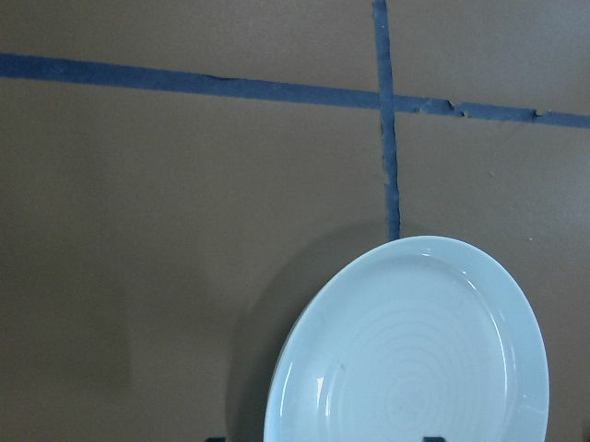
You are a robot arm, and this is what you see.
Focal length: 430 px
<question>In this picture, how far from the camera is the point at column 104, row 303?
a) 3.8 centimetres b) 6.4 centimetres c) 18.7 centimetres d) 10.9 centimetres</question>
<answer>c</answer>
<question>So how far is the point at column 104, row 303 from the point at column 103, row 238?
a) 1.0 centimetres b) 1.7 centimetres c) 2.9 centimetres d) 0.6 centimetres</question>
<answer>c</answer>
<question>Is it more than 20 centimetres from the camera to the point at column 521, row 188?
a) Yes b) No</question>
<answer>a</answer>
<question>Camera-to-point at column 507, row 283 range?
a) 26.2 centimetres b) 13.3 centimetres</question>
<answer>a</answer>
